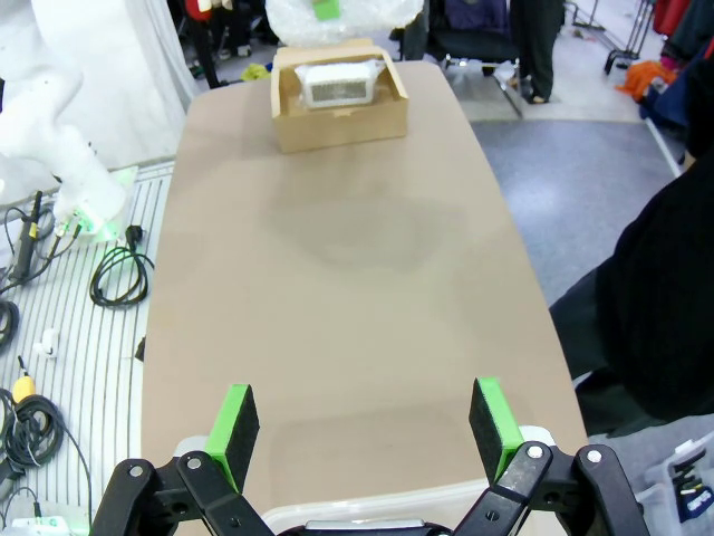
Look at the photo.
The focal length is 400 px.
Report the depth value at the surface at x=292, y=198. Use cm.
67.7 centimetres
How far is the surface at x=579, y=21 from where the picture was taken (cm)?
291.2 centimetres
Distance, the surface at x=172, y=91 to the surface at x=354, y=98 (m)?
1.531 metres
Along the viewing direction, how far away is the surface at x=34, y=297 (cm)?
76.3 centimetres
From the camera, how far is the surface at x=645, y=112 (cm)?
220.6 centimetres
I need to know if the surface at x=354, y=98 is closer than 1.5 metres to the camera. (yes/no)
yes
